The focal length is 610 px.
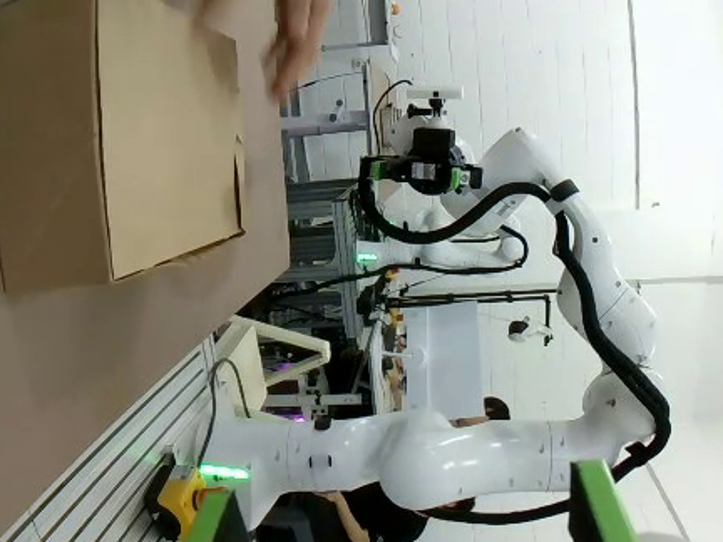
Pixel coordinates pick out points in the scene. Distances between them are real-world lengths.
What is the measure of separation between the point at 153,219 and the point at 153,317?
0.189 metres

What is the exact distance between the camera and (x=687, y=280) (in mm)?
4121

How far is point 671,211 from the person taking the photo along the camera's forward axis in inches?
158.21

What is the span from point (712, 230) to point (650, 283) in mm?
641

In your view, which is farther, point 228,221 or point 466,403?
point 466,403

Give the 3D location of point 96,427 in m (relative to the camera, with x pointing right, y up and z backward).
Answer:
(-0.203, -0.115, -0.419)

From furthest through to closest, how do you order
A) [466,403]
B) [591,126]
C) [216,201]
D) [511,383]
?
[591,126] > [511,383] > [466,403] > [216,201]

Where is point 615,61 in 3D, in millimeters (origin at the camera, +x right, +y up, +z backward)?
(1748, 1502, -3826)

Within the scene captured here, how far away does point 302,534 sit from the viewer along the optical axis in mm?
2704

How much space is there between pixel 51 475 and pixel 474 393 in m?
2.467

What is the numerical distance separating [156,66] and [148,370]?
0.270 meters

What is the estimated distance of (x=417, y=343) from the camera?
289.3 centimetres

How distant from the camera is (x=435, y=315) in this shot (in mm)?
2957

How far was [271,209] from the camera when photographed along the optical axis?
91.1 centimetres

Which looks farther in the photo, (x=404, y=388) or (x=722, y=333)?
(x=722, y=333)

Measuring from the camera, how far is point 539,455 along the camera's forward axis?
30.60 inches

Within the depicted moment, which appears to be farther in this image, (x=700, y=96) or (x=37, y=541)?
(x=700, y=96)

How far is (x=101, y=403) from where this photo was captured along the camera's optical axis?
0.430 meters

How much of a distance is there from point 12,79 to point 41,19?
38mm

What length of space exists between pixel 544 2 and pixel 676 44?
1003 mm

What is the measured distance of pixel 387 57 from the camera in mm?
3694

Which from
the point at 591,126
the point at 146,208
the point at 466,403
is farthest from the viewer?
the point at 591,126

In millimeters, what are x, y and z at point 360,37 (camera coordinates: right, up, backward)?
(-18, 1520, -3752)
